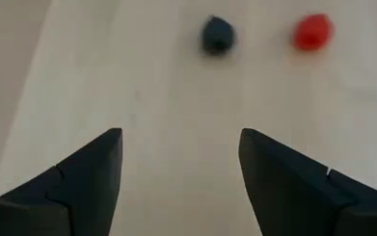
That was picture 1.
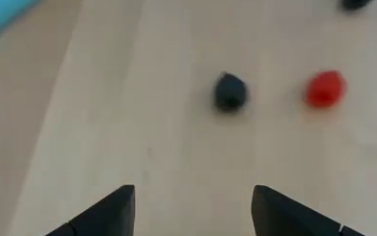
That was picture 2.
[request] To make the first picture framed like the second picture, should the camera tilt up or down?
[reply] up
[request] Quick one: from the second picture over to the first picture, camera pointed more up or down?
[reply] down
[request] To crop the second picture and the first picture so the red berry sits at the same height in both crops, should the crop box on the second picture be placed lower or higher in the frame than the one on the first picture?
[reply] lower
